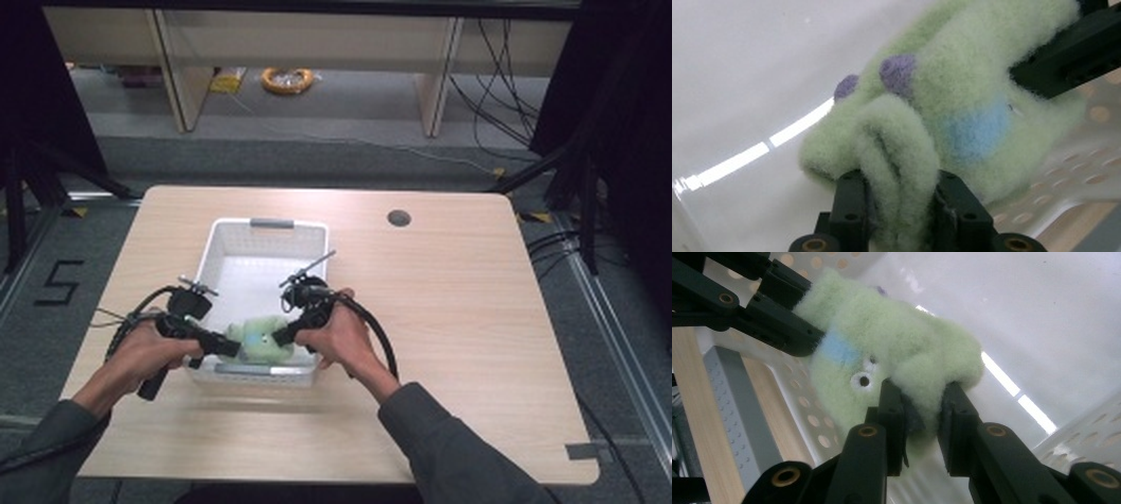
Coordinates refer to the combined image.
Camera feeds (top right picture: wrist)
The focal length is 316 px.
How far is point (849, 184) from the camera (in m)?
0.090
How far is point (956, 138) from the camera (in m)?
0.093
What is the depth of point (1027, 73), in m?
0.098
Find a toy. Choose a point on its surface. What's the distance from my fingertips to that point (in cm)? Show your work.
Where the fingertips would meet: pixel (898, 193), depth ≈ 11.4 cm
Toy: pixel (949, 92), depth ≈ 8.9 cm
Forward = object depth − fingertip depth = 8.9 − 11.4 = -2.5 cm
Right of the fingertips ≈ 1.2 cm
Down from the fingertips ≈ -3.0 cm
Distance = √(forward² + right² + down²) = √((-2.5)² + 1.2² + (-3.0)²) = 4.1 cm
